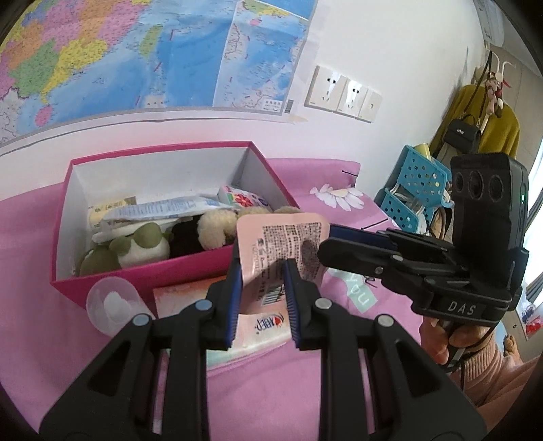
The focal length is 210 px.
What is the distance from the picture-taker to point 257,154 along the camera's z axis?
0.31 m

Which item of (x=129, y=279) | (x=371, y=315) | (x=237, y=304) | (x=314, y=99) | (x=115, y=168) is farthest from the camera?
(x=314, y=99)

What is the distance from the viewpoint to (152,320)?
67 mm

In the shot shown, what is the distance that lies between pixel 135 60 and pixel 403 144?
0.86 m

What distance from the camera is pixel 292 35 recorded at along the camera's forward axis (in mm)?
243

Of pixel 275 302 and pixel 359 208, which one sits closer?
pixel 275 302

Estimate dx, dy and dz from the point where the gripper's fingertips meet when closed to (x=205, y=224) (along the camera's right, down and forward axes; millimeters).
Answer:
(-53, -25, 56)

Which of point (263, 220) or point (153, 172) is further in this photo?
point (153, 172)

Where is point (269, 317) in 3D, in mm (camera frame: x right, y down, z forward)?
(6, 99, 181)

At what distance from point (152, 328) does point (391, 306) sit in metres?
0.36

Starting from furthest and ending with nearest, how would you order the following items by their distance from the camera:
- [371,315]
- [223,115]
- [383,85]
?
[383,85] > [223,115] > [371,315]

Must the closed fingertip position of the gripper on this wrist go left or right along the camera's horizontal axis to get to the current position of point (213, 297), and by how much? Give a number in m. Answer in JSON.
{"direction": "left", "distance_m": 0.022}

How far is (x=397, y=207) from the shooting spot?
0.75 meters

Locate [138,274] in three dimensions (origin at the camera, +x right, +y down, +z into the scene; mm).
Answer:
(-105, 52, 148)

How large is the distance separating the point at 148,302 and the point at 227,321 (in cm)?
15.5

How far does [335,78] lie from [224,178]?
0.968ft

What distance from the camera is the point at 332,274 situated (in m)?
0.30

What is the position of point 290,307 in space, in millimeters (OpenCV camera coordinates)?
(12, 43, 88)

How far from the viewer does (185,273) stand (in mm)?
180

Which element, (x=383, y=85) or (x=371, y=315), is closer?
(x=371, y=315)

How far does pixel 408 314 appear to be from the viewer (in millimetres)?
272

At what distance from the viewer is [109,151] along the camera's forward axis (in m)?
0.25

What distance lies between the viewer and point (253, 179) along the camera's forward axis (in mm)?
335

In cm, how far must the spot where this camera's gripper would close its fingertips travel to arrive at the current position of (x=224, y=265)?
8.2

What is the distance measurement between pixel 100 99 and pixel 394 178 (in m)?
0.99

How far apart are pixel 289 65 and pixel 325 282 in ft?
1.17

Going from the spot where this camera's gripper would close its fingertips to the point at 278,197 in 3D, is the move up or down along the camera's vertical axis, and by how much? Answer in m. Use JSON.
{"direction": "up", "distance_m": 0.056}
